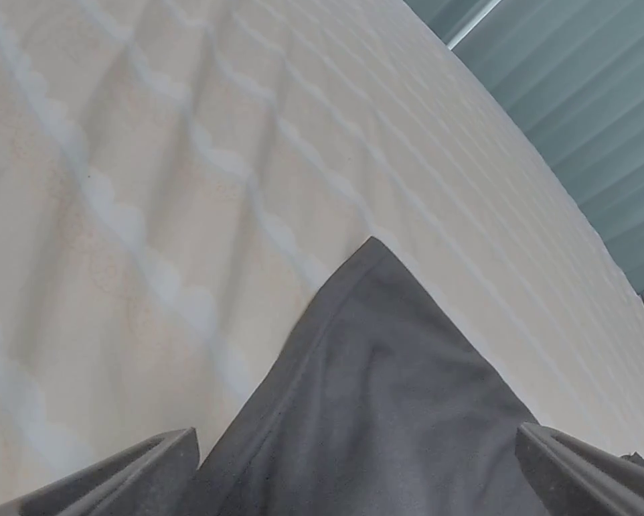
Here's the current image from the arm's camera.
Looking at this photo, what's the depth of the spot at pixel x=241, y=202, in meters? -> 0.193 m
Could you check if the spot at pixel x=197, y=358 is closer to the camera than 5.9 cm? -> no
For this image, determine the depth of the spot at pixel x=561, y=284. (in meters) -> 0.455 m
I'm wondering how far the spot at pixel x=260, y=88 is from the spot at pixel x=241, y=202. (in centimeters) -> 12.3 cm
